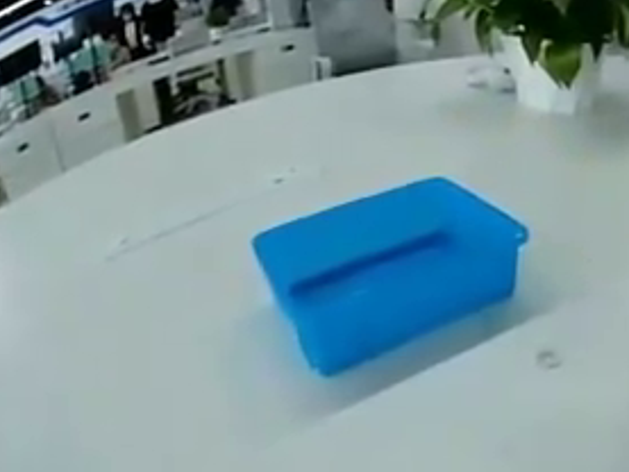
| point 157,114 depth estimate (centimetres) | 452.7 |
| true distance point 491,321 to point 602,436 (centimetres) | 11.6 |
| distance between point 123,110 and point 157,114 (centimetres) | 206.0 |
